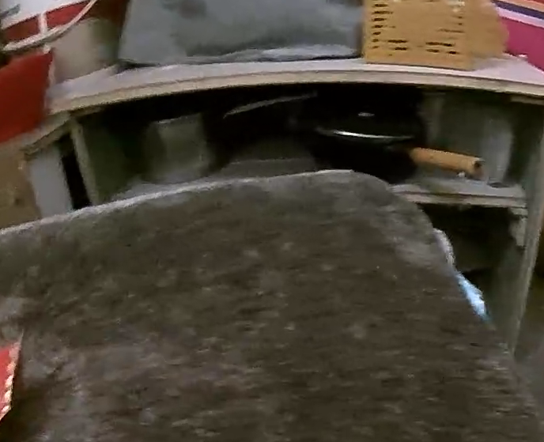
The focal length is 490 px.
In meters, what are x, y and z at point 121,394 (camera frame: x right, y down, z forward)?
(-0.076, 0.078, 0.218)

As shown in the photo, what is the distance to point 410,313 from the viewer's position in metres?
0.237

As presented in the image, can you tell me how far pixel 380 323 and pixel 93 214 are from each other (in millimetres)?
276

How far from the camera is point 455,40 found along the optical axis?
2.033 feet

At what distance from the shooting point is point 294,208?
0.357 metres

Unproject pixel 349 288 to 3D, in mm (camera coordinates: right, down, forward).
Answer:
(42, 37, 262)

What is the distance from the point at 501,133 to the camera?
2.224 ft

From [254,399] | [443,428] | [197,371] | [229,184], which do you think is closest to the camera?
[443,428]

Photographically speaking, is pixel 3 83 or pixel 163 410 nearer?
pixel 163 410

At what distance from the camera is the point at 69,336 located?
267 millimetres

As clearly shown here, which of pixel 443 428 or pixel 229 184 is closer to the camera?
pixel 443 428

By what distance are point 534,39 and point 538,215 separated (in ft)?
1.557

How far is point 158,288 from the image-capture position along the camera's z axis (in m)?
0.296

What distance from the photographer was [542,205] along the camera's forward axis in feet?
2.149

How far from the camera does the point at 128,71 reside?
0.899 m

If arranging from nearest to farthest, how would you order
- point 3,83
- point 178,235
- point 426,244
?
point 426,244, point 178,235, point 3,83

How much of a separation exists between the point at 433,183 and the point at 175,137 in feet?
1.439

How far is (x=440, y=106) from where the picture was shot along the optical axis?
78.8 centimetres

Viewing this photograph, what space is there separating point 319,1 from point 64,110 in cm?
41.5

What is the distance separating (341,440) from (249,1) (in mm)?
697

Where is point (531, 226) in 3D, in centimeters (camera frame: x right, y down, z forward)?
(39.7, -0.6, 68.1)

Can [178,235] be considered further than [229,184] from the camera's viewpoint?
No

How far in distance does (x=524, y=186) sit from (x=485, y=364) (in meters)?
0.574
